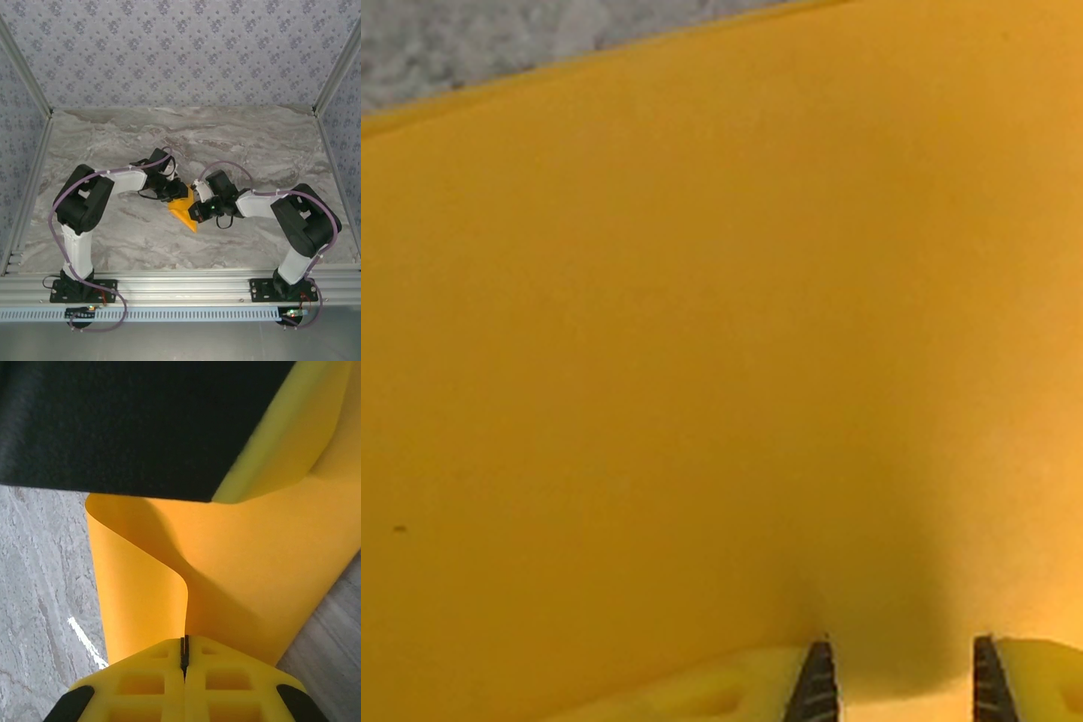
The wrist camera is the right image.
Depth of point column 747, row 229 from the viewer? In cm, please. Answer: 7.4 cm
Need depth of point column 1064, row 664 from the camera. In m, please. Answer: 0.082 m
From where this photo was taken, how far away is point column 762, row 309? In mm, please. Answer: 77 mm
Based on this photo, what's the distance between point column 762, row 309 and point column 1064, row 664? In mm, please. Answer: 33 mm
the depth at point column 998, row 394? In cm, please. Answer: 9.2 cm
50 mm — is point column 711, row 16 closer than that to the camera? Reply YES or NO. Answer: NO
